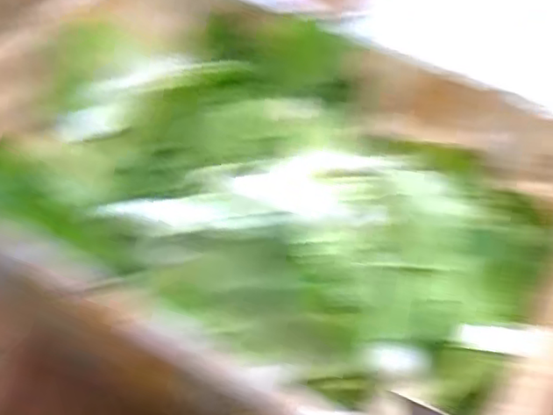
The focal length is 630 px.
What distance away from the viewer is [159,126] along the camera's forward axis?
0.820 metres

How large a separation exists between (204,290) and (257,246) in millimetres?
68

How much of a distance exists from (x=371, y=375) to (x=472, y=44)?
0.737m

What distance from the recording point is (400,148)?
0.754m

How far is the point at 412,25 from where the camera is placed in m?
1.097

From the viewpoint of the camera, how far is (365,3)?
43.73 inches

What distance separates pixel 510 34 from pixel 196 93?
0.587 meters

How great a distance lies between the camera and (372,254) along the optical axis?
0.601 meters

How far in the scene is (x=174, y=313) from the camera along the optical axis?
0.576 meters

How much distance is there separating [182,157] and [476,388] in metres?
0.438

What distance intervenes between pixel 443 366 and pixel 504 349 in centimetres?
5.6

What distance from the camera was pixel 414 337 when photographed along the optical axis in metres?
0.566

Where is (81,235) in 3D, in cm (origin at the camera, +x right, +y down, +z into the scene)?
(-19.7, 3.1, 65.1)

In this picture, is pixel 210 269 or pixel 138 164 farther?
pixel 138 164

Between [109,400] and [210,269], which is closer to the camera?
[210,269]

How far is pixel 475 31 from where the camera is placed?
3.618ft

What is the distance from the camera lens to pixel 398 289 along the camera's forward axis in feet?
1.915

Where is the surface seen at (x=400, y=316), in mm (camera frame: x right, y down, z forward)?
(115, 102, 572)

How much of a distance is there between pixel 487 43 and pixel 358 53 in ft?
1.411

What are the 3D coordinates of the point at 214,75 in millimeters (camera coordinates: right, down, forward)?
(-77, -162, 837)
